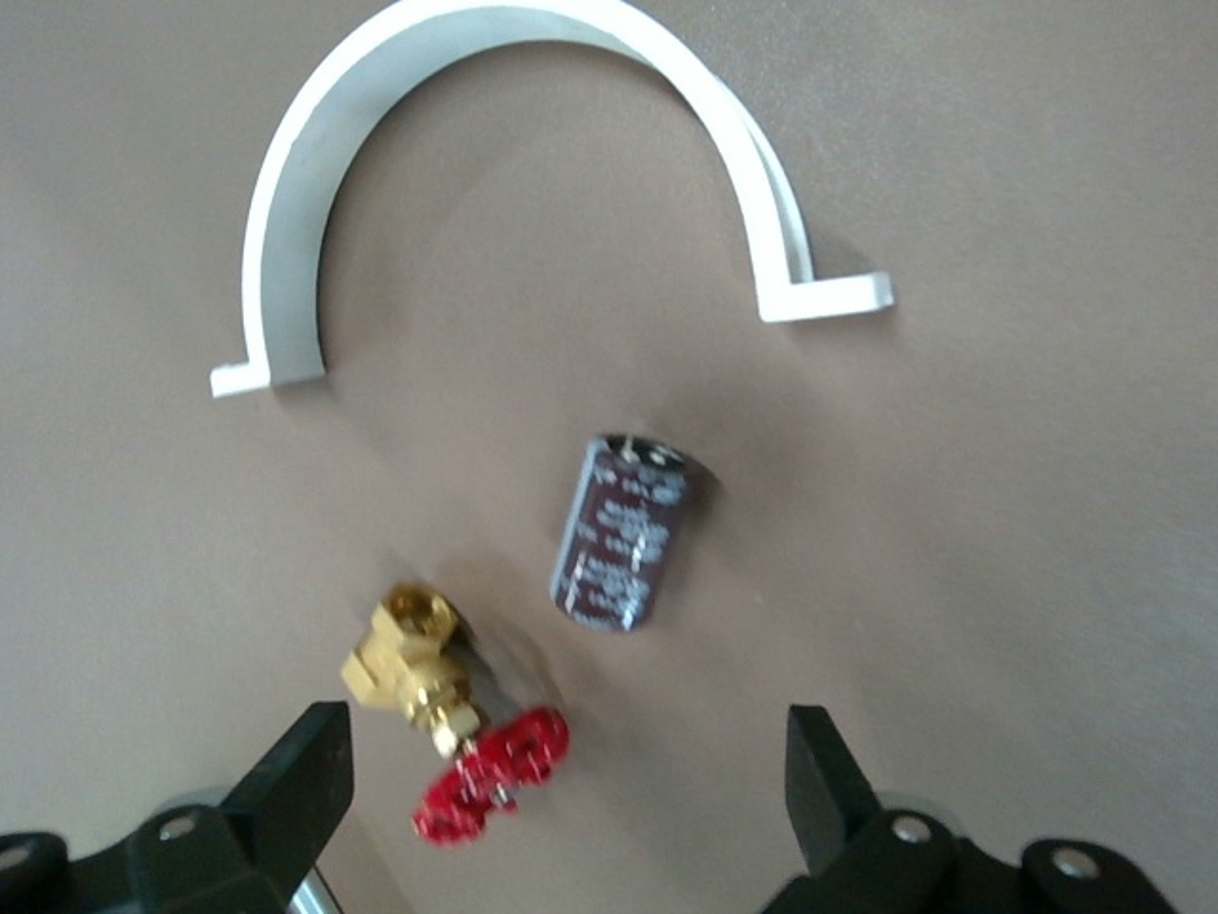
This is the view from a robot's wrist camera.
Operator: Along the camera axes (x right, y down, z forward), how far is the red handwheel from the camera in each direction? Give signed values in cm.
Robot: [-2.8, 8.2, 20.7]
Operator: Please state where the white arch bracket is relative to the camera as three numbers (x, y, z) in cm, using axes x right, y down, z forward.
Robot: [-9.1, -8.1, 21.5]
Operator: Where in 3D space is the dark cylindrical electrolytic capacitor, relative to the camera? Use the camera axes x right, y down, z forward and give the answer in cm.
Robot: [0.2, 1.6, 18.7]
